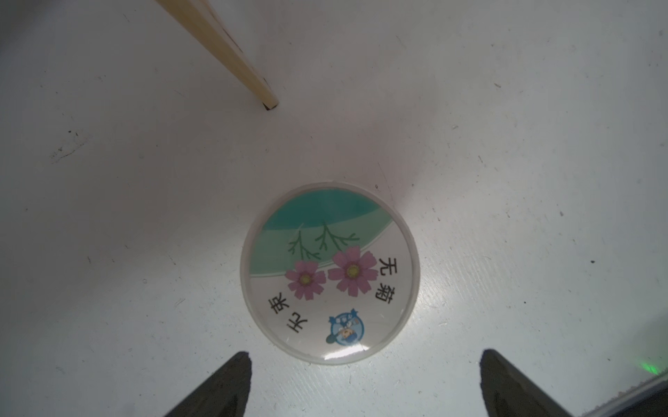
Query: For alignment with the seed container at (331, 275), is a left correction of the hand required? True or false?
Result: true
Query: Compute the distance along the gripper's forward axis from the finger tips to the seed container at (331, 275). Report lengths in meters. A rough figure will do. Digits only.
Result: 0.02
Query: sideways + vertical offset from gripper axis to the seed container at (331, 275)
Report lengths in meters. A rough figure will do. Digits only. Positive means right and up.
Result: -0.01, 0.02
